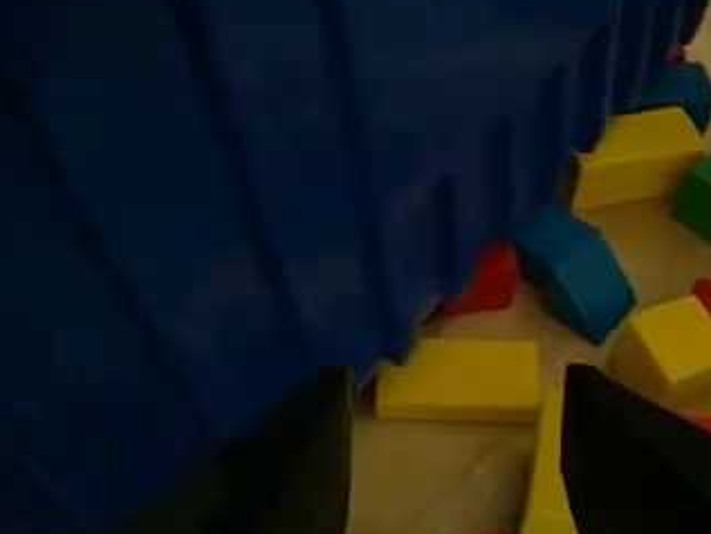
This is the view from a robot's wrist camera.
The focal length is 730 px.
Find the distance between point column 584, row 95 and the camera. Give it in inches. 10.4 inches
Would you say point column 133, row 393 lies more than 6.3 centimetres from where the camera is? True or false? true
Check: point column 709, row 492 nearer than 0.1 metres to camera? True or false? true
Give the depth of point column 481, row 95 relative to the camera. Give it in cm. 20.0 centimetres
